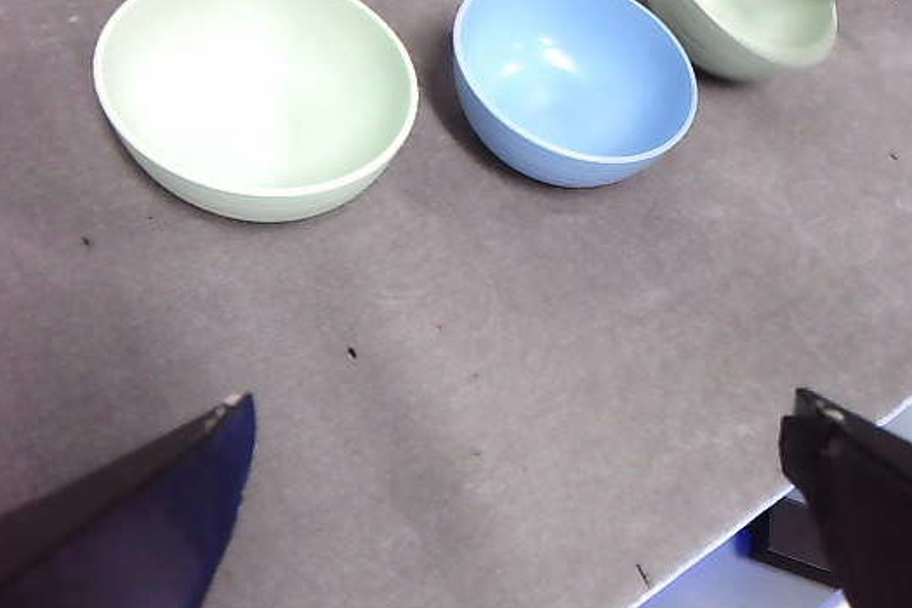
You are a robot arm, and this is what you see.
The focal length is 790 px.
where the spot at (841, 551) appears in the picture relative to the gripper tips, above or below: Below.
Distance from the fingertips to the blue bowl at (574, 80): 36.9 centimetres.
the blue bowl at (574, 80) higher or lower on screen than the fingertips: Higher.
